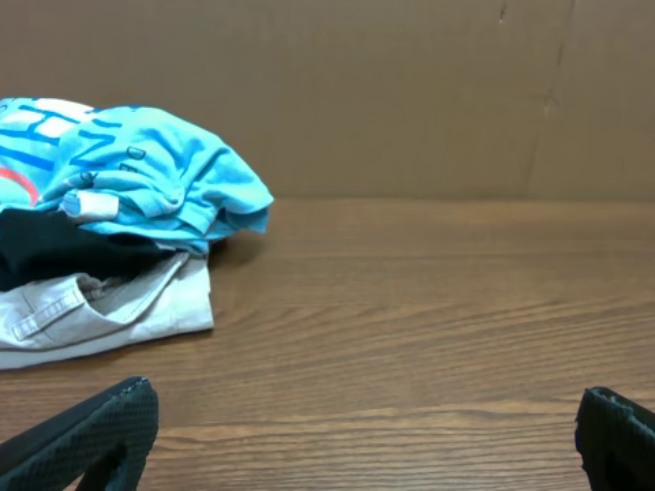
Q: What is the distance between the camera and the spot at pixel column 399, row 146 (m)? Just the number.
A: 0.609
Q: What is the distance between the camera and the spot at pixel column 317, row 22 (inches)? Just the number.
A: 20.6
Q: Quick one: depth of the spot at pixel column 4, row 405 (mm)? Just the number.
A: 308
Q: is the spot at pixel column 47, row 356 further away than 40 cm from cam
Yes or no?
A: No.
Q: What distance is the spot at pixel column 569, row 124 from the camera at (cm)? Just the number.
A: 61.9
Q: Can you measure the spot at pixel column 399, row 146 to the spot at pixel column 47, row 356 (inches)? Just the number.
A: 18.1
